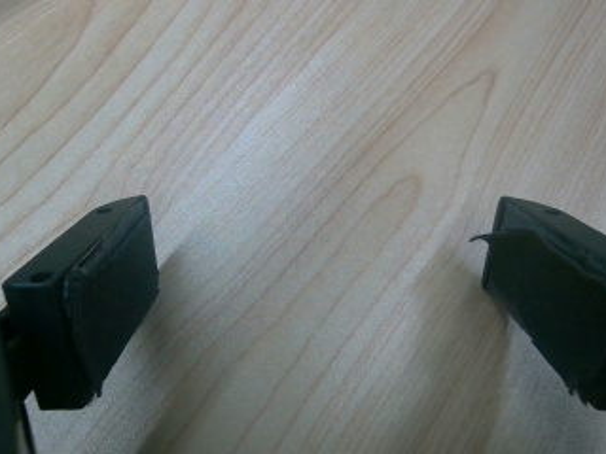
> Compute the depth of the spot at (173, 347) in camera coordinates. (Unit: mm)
Around 93 mm.
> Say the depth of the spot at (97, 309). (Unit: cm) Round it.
It's roughly 7 cm from the lens.
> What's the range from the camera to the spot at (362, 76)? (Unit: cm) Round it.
Depth: 13 cm.
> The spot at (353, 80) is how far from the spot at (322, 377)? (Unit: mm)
About 88 mm.
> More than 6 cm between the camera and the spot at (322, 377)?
Yes
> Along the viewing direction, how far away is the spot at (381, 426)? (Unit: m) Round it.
Around 0.09 m.
